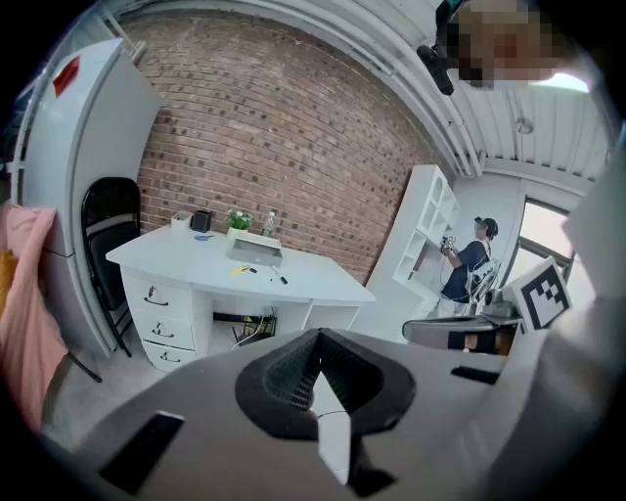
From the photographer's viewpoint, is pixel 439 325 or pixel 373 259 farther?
pixel 373 259

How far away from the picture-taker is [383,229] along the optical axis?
1449 millimetres

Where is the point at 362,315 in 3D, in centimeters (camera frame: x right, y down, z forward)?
(50.9, 67.8, 148.7)

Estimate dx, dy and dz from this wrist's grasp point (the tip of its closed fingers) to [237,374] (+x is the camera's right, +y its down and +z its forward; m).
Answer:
(-0.040, -0.004, -0.064)

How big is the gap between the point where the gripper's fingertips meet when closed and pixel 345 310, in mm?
789

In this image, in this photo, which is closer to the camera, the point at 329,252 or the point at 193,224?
the point at 193,224

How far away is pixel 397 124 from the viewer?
107.0 centimetres

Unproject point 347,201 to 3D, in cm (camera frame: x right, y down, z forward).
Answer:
(27.2, -43.4, 118.4)

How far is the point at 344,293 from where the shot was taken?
69.7cm

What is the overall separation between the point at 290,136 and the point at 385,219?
1148 millimetres

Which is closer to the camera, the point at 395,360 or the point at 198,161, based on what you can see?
the point at 395,360

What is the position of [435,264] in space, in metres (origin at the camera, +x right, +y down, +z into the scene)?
(1.577, 0.155, 1.620)

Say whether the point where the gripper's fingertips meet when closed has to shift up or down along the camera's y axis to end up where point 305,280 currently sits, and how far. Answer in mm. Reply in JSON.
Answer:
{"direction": "down", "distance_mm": 77}

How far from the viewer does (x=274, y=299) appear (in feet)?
1.683

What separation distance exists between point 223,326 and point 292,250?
32.00 inches

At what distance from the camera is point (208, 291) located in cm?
41.8

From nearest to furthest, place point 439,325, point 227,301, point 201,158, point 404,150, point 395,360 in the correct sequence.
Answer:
1. point 395,360
2. point 439,325
3. point 201,158
4. point 227,301
5. point 404,150

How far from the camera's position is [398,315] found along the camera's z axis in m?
1.164

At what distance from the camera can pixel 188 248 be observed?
549 mm

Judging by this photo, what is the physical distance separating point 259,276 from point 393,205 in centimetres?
144.6

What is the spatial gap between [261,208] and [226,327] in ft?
3.090

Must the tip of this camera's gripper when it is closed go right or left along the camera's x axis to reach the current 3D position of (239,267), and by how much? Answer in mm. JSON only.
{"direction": "left", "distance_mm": 325}

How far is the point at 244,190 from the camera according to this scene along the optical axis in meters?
0.876

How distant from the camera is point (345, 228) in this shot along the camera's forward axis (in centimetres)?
127.1

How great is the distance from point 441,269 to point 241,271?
7.055 feet

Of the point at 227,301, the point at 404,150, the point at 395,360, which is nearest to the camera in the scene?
the point at 395,360

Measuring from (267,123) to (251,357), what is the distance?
1.175 m
